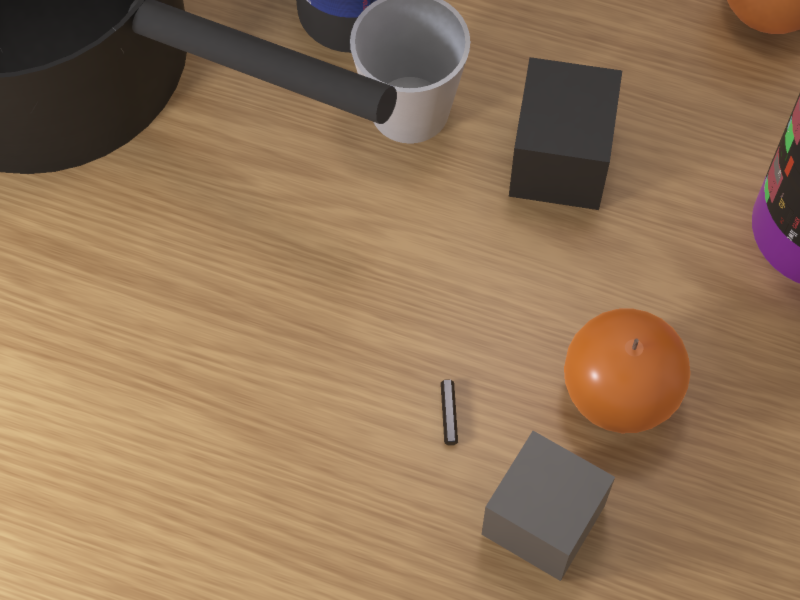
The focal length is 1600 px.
Relative to the camera, the block located at [565, 133] sits at a depth of 95.8 centimetres.
The distance from point [649, 89] to the cup located at [413, 60] is 15.5 centimetres.
From the lens, the cup located at [413, 60] is about 102.8 centimetres away.
Point [601, 379] is at a depth of 89.1 centimetres.
In camera coordinates, the cube located at [546, 505] has a depth of 86.8 centimetres.
